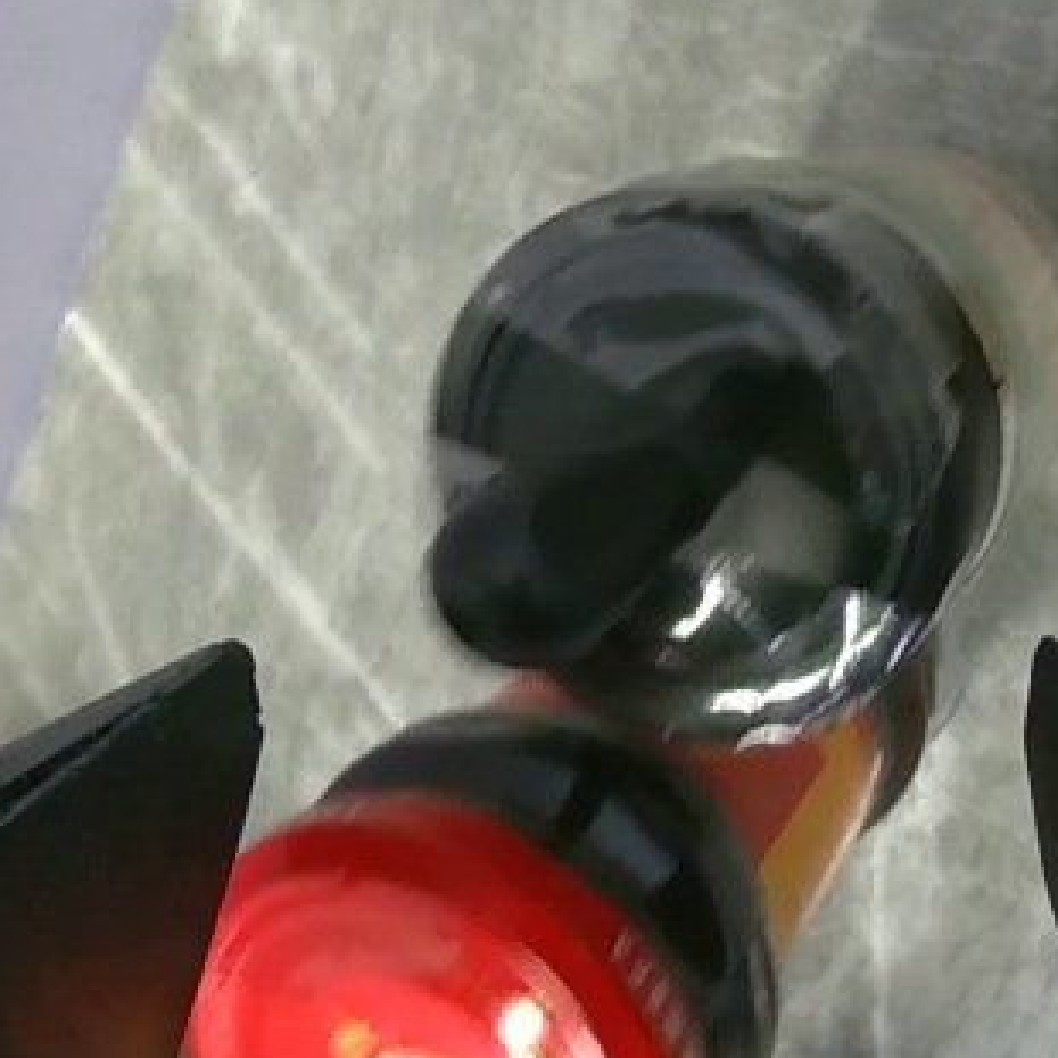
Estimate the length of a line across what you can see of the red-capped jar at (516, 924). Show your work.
Physical size: about 6.2 cm
Edge pixels: (300, 817), (768, 1049)
Apparent size = sqrt((768 - 300)^2 + (1049 - 817)^2) = 522 px
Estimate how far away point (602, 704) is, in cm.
15.4
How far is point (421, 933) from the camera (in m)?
0.139
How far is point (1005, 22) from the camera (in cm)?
22.0
